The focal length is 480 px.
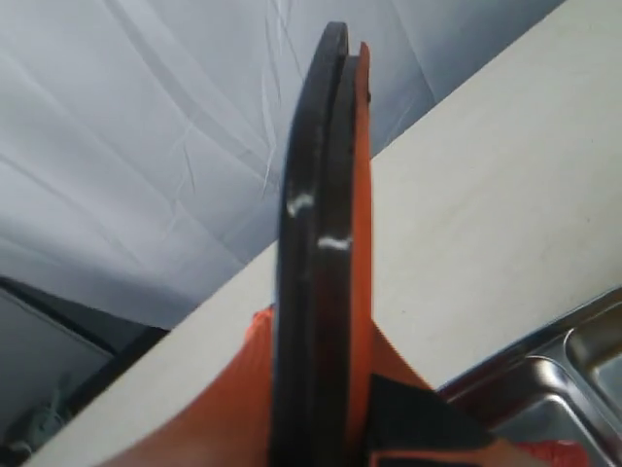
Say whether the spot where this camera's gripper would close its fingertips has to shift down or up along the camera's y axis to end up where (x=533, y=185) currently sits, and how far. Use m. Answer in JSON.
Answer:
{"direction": "up", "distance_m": 0.060}

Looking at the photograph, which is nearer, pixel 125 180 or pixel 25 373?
pixel 125 180

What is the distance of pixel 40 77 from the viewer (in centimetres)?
53.7

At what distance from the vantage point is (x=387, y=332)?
1.569 ft

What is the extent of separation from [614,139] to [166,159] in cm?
52.2

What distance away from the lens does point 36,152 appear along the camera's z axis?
56.9cm

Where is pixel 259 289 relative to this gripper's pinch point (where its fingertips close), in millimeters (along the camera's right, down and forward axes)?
(-65, 67, 490)

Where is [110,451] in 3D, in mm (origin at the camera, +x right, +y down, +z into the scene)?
(-229, 276, 555)

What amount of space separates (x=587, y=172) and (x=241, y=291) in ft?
1.375

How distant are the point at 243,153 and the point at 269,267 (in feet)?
0.548

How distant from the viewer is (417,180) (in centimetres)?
60.4

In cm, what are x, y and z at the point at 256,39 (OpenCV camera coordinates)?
(-6.8, -22.0, 61.3)

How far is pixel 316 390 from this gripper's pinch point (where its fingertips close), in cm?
5.4

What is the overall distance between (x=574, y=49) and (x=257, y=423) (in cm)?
70.4

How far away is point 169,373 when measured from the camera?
590 mm

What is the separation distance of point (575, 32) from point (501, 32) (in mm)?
131

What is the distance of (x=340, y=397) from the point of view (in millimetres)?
67

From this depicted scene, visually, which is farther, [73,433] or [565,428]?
[73,433]

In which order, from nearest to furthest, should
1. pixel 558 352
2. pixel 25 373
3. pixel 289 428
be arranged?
pixel 289 428 → pixel 558 352 → pixel 25 373

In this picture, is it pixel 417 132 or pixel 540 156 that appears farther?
pixel 417 132

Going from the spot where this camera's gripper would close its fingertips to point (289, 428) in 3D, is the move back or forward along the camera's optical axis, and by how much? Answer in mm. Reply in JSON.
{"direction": "back", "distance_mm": 52}

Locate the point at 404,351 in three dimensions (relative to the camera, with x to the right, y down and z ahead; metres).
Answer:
(0.090, 0.132, 0.454)

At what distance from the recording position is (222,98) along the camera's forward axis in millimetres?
630

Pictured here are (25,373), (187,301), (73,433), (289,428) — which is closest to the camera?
(289,428)

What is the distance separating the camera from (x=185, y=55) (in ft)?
1.933

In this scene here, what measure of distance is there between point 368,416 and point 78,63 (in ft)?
1.906

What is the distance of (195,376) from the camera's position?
567 mm
